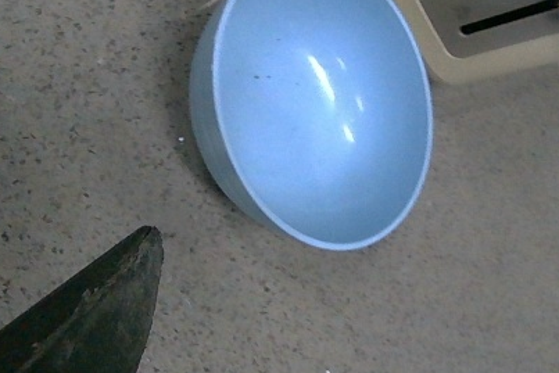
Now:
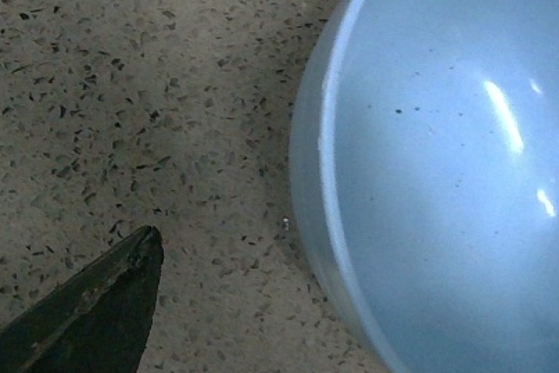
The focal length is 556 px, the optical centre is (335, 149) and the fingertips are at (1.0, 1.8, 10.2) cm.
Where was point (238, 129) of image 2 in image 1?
[152, 77]
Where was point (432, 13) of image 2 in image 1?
[277, 16]
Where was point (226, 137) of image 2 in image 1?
[144, 81]
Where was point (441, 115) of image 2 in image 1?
[284, 82]
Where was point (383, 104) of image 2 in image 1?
[247, 72]
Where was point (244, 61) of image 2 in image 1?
[157, 34]
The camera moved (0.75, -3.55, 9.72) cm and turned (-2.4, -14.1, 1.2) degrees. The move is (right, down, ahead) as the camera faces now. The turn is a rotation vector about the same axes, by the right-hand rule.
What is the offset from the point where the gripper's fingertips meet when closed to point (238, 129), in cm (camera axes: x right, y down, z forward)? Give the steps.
Match in image 1: (152, 77)
Lens distortion: small
Without the rotation = (152, 77) rotated by (2.4, 14.1, -1.2) degrees = (293, 59)
Parallax in y = 59 − 129 = -70 px
Pixels from centre = 59 − 149 = -90 px
Depth = (focal length × move down − pixels from centre × move ahead) / parallax = (556 × (-3.55) − (-90) × 9.72) / (-70) = (-1973.8 − (-874.8)) / (-70) = -1099 / (-70) = 15.7 cm
Right of the camera = (x − centre x) × depth / focal length = (238 − 335) × 15.7 / 556 = -2.7 cm
Down from the camera = (y − centre y) × depth / focal length = (129 − 149) × 15.7 / 556 = -0.6 cm
From the fingertips = (right, down, depth) − fingertips = (-2.7, -0.6, 15.7) − (1.0, 1.8, 10.2) = (-3.7, -2.4, 5.5) cm
Between the fingers? no
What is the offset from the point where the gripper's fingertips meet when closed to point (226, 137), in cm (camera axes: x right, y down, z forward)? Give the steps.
Match in image 1: (144, 81)
Lens distortion: small
Without the rotation = (144, 81) rotated by (2.4, 14.1, -1.2) degrees = (286, 64)
Parallax in y = 64 − 137 = -73 px
Pixels from centre = 64 − 149 = -85 px
Depth = (focal length × move down − pixels from centre × move ahead) / parallax = (556 × (-3.55) − (-85) × 9.72) / (-73) = (-1973.8 − (-826.2)) / (-73) = -1147.6 / (-73) = 15.7 cm
Right of the camera = (x − centre x) × depth / focal length = (226 − 335) × 15.7 / 556 = -3.1 cm
Down from the camera = (y − centre y) × depth / focal length = (137 − 149) × 15.7 / 556 = -0.3 cm
From the fingertips = (right, down, depth) − fingertips = (-3.1, -0.3, 15.7) − (1.0, 1.8, 10.2) = (-4.1, -2.1, 5.5) cm
Between the fingers? no
